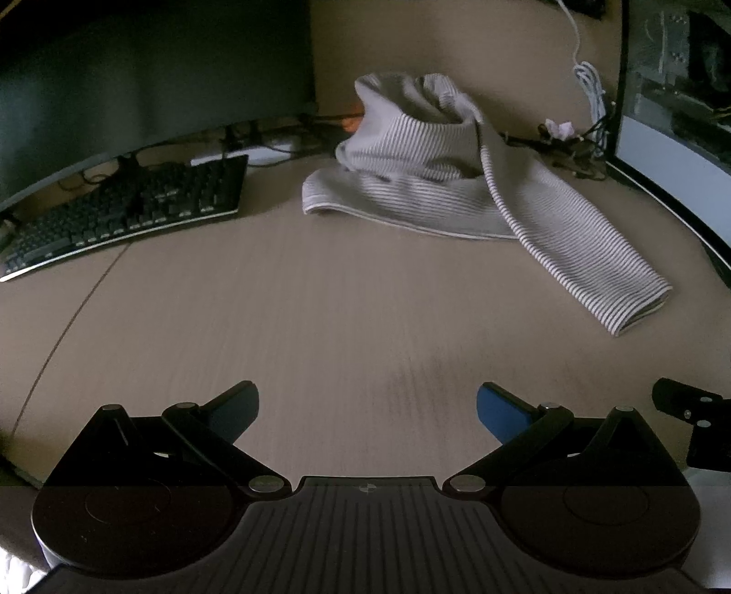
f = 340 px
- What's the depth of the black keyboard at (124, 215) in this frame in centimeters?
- 32.2cm
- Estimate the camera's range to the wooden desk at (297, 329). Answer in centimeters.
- 22.4cm
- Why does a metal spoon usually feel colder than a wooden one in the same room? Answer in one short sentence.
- Metal conducts heat away from your hand faster than wood does.
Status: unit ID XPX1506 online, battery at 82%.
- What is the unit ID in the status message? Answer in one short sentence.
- The unit ID is XPX1506.
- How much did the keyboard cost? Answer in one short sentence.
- I can't tell what the keyboard cost from a photo.
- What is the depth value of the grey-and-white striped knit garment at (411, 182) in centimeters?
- 32.3cm
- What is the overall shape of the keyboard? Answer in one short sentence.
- The keyboard is a long, flat rectangle.
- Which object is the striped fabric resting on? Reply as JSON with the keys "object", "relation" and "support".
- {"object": "striped fabric", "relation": "on", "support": "desk"}
